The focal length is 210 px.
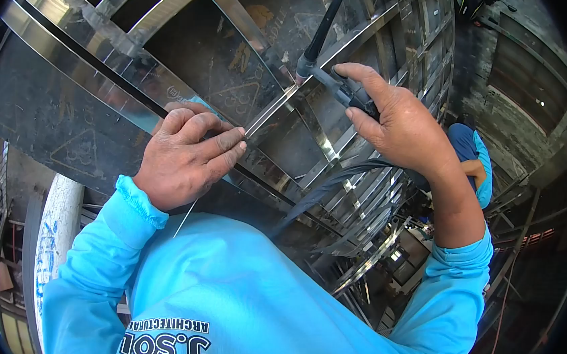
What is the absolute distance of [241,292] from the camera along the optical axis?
0.18m

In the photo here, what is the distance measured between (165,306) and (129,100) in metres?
0.21

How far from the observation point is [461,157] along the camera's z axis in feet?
2.94

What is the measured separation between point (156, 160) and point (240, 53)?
18.8 cm

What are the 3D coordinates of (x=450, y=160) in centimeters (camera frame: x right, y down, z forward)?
(17.1, -1.6, 16.0)

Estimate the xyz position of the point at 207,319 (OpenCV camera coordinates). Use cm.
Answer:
(-6.7, 12.8, 14.4)

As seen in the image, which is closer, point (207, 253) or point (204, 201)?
point (207, 253)

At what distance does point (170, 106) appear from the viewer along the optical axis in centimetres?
20.8

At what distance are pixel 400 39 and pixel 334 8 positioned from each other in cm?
39.5

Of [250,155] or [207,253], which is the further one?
[250,155]

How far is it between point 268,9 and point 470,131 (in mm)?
1330

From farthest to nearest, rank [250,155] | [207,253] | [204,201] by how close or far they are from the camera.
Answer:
1. [204,201]
2. [250,155]
3. [207,253]

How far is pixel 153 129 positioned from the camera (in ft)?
0.66

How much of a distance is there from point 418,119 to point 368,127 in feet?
0.19

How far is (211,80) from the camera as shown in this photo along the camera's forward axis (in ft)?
0.84

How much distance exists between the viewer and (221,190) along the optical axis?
388mm

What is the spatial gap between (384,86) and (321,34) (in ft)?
0.29

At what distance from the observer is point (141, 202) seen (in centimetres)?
19.2

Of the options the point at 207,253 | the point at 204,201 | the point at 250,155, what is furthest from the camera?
the point at 204,201

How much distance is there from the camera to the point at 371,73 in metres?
0.18

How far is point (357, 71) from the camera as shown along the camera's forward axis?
7.17 inches

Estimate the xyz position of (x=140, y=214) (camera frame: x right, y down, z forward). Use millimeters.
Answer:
(-162, 43, 191)
